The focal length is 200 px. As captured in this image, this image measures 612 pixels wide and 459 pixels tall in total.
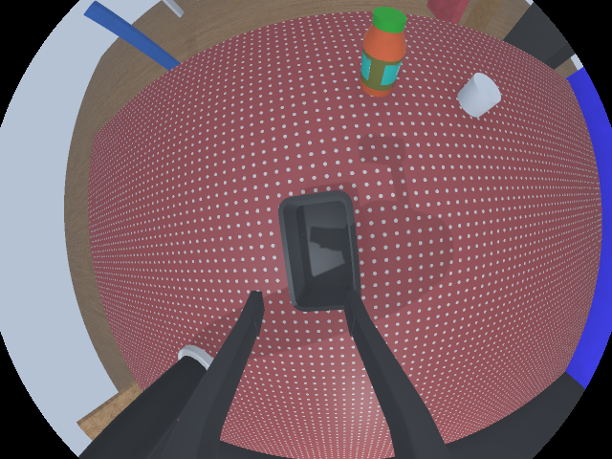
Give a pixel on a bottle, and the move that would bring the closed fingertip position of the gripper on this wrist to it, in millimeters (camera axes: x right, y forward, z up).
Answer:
(382, 51), offset (73, 6, 211)

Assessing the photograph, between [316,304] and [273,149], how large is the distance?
0.612ft

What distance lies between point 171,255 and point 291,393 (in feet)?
0.99

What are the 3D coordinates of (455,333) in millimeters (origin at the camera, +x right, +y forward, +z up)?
(216, 205, -150)

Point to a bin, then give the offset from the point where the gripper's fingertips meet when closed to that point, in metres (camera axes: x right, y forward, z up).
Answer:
(319, 250), offset (0.017, 0.111, 0.021)

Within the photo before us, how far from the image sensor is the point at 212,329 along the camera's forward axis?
269 millimetres

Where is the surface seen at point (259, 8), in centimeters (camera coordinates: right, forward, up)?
(-37.4, 86.6, 178.5)

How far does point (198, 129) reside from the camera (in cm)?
25.3

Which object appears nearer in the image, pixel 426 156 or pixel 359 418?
pixel 426 156

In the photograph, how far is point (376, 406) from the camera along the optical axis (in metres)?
0.23

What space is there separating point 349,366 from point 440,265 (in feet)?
0.61

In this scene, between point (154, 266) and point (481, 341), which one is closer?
point (481, 341)

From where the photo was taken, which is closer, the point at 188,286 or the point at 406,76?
the point at 406,76

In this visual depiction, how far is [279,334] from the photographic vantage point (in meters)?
0.25

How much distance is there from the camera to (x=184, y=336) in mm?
285

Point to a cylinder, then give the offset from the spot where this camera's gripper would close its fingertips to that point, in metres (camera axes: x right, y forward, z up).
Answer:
[478,95], offset (0.216, 0.023, 0.212)

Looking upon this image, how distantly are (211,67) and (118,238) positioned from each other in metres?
0.40

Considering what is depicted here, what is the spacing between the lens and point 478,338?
0.646 feet

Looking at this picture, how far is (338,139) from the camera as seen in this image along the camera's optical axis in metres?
0.22

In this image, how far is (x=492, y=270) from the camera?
19.1cm
